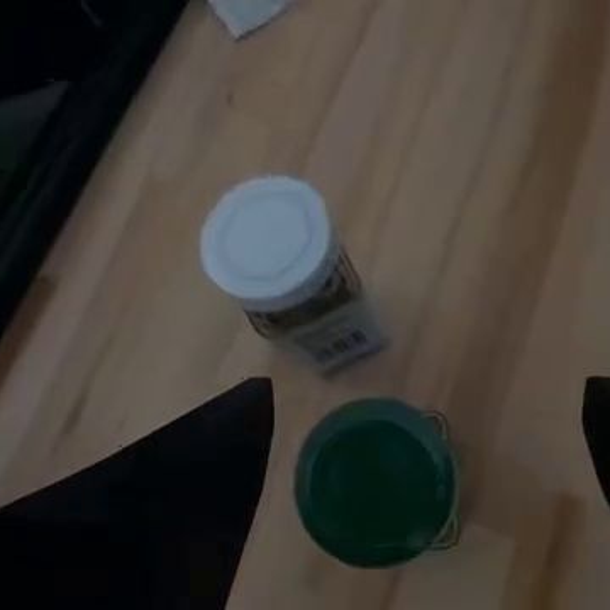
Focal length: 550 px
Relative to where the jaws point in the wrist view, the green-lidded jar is 4 cm down.
